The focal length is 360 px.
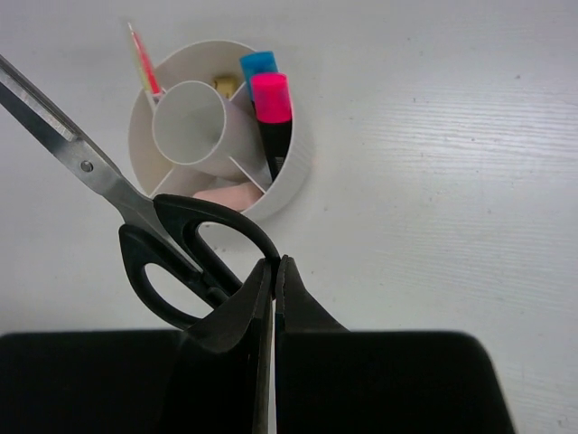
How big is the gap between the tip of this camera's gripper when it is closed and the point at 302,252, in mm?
206

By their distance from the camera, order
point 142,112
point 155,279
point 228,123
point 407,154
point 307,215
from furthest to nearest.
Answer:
point 155,279, point 307,215, point 407,154, point 142,112, point 228,123

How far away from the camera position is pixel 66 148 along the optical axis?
0.124m

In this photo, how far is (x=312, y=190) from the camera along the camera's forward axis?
353 mm

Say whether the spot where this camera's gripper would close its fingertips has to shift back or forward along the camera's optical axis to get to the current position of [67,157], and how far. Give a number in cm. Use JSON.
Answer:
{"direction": "back", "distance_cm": 2.4}

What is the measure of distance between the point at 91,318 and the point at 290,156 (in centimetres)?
32.7

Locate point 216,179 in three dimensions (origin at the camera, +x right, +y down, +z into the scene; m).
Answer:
(-0.068, -0.037, 0.328)

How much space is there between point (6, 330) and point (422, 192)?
1.739 ft

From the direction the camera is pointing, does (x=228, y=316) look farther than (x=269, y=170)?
No

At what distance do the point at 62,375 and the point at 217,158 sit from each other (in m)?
0.245

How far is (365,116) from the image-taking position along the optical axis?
0.341 m

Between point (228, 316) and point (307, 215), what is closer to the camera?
point (228, 316)

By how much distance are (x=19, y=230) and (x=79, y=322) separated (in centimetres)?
14.8

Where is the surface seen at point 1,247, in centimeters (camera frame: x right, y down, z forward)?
(-37.8, 3.6, 46.0)

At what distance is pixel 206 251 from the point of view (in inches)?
5.60

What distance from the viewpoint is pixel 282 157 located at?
29.3 centimetres

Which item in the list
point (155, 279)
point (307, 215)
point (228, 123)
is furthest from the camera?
point (155, 279)

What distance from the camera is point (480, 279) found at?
311mm

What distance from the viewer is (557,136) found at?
0.298 meters

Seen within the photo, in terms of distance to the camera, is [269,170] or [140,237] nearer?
[140,237]

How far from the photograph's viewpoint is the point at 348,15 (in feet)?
1.141

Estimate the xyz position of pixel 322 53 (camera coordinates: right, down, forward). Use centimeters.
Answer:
(3.2, -16.5, 35.4)

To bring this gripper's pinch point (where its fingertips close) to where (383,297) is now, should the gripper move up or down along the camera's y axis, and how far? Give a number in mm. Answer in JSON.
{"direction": "down", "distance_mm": 53}

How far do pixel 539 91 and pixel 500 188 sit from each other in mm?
88

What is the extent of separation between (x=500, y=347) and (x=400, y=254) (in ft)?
0.377

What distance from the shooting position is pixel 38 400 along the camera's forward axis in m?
0.030

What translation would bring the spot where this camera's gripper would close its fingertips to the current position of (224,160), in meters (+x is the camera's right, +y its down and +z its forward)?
(-0.045, -0.064, 0.124)
